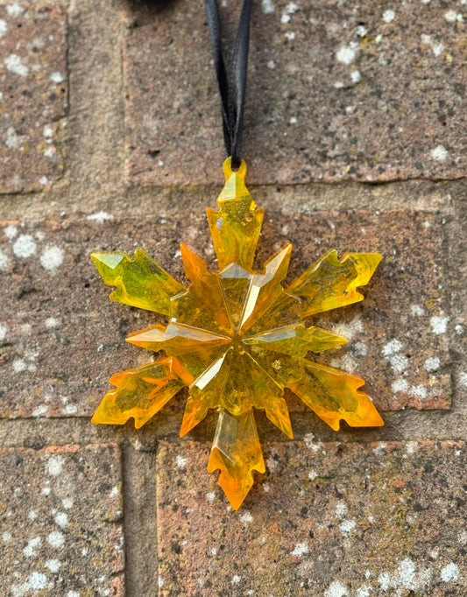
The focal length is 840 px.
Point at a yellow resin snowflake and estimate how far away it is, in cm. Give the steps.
Location: (236, 337)
Edge pixels: (225, 161), (241, 502)
Apparent size = sqrt((241 - 225)^2 + (502 - 161)^2) = 341 px
True size ≈ 10.8 cm
Distance = focal length * true size / apparent size = 840 * 10.8 / 341 = 26.6 cm
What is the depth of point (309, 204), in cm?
28.1
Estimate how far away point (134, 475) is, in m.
0.275
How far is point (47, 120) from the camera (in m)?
0.290
